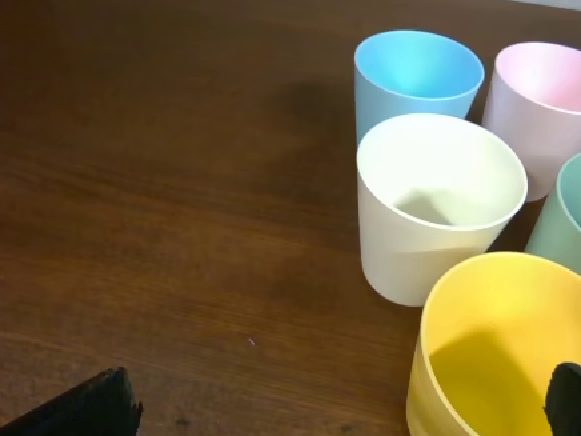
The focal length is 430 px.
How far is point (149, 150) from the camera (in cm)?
31.7
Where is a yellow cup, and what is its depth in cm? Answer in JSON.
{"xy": [519, 316], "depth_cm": 18.4}
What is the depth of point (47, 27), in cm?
42.1
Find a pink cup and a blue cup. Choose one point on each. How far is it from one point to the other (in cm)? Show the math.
Pink cup: pixel (560, 94), depth ≈ 28.6 cm
Blue cup: pixel (417, 70), depth ≈ 28.5 cm
Difference across the image ≈ 9.7 cm
Depth difference = 28.6 - 28.5 = 0.1 cm
Distance = sqrt(difference across the image^2 + depth difference^2) = sqrt(9.7^2 + 0.1^2) = 9.7 cm
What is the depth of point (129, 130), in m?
0.330
